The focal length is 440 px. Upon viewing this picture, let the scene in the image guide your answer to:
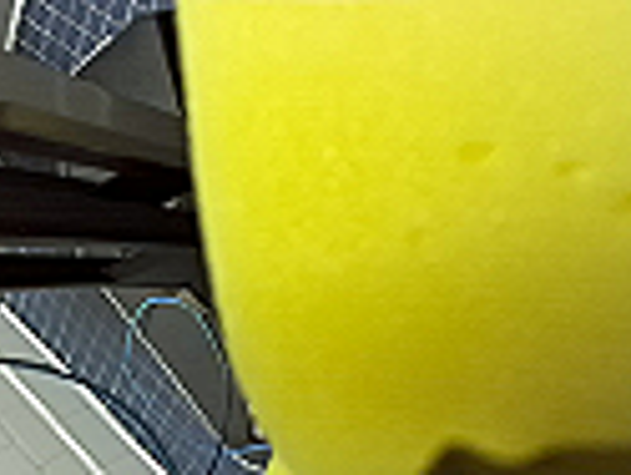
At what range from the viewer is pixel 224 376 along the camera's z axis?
509 millimetres

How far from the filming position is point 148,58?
0.519m

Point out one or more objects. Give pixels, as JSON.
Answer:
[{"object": "small bright yellow soft sponge", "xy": [461, 214]}]

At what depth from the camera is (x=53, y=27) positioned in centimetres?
94.0

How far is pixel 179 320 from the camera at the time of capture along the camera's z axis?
1.724ft

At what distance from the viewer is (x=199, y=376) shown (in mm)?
522
